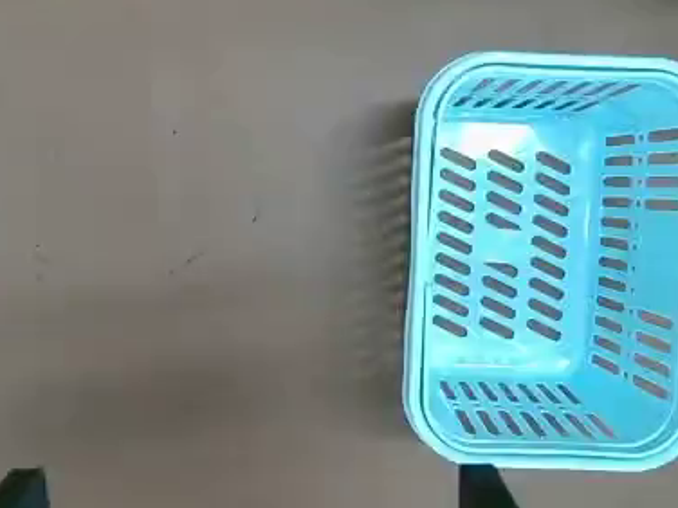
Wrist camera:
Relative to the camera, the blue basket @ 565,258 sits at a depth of 61.6cm.
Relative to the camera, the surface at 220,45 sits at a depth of 58.4cm.
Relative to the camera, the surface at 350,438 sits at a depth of 62.5cm.
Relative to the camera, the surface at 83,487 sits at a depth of 61.6cm.
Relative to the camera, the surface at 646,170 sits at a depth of 53.1cm.
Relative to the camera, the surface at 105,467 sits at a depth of 61.5cm.
